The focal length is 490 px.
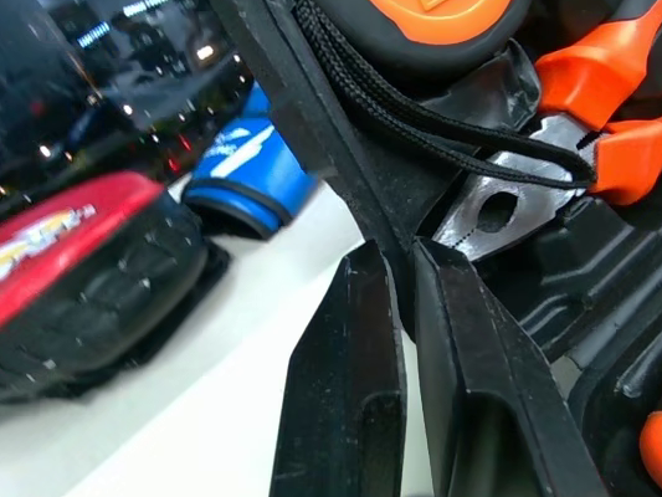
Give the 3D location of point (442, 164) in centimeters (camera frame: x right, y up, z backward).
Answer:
(2.6, 2.0, -11.3)

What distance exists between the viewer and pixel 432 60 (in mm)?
97

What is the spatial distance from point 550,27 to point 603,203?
4.5 cm

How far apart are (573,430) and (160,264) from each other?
233 millimetres

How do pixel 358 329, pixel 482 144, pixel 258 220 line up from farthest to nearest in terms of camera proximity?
pixel 258 220 → pixel 482 144 → pixel 358 329

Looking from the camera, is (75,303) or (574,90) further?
(75,303)

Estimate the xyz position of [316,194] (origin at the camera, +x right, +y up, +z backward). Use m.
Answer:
(-0.010, 0.038, -0.342)

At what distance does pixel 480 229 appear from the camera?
0.116 m

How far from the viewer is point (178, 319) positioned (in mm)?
276

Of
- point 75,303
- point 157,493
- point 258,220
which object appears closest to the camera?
point 157,493

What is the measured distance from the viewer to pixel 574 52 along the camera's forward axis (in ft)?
0.363

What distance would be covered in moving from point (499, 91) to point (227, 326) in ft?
0.615

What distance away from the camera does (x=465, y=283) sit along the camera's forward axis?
7.8 cm

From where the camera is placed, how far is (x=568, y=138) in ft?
0.378

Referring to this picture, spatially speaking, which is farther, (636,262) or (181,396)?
(181,396)

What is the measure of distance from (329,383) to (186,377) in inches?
7.54

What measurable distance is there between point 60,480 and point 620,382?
0.723 ft

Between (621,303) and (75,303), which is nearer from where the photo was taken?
(621,303)

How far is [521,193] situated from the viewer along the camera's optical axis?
0.115 meters

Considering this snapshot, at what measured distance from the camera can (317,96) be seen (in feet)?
0.295

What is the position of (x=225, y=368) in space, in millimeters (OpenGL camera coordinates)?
(-46, -53, -221)

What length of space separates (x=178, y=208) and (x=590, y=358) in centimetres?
22.7

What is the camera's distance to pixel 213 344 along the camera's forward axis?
0.249m
